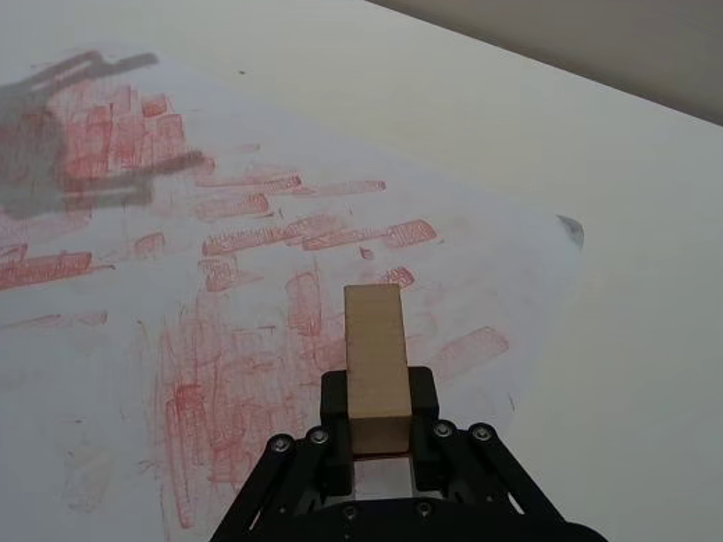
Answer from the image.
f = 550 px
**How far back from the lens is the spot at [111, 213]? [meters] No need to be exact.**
0.23 m.

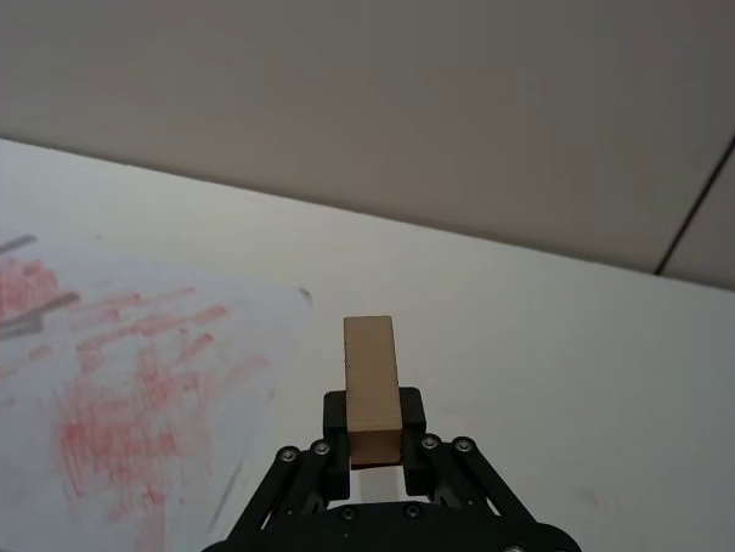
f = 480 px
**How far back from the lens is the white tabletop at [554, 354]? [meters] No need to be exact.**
0.33 m.

